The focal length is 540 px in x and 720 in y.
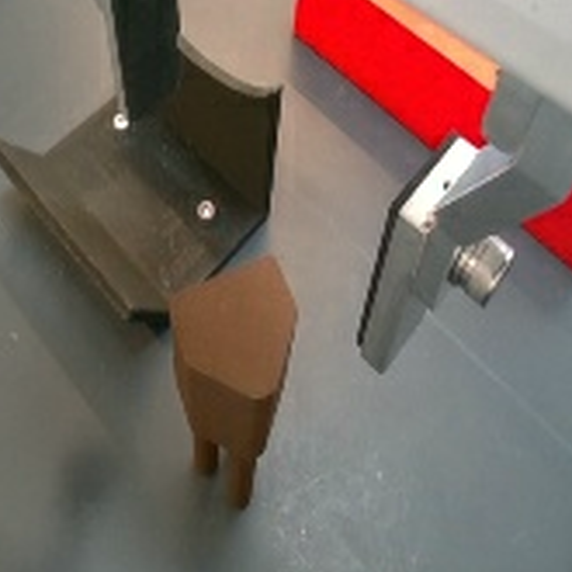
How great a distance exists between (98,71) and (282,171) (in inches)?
5.52

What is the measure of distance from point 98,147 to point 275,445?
0.175 metres

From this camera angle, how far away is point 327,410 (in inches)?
10.89

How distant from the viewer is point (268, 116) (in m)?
0.273

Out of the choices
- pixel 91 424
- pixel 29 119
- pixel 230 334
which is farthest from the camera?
pixel 29 119

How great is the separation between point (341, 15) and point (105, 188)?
0.576 feet

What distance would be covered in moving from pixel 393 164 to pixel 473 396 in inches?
4.85

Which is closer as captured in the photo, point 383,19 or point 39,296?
point 39,296

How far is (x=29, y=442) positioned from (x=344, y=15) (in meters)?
0.273

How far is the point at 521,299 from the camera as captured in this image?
0.320 m

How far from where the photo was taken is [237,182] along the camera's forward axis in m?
0.317

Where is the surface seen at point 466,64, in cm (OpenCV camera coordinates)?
(10.3, -9.6, 32.6)

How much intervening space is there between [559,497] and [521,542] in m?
0.028

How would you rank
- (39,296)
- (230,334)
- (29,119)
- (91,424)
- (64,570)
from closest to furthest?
(230,334) < (64,570) < (91,424) < (39,296) < (29,119)

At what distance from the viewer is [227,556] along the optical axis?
240 mm

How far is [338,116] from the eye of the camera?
36.8cm

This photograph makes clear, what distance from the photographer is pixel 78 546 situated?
23.3 centimetres

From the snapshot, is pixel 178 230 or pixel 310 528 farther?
pixel 178 230

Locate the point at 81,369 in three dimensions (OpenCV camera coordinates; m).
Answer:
(-0.106, 0.032, 0.269)

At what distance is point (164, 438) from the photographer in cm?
26.0

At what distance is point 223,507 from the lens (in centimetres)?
24.9

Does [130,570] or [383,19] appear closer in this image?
[130,570]

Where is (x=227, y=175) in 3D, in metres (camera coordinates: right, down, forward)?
(-0.035, -0.049, 0.321)
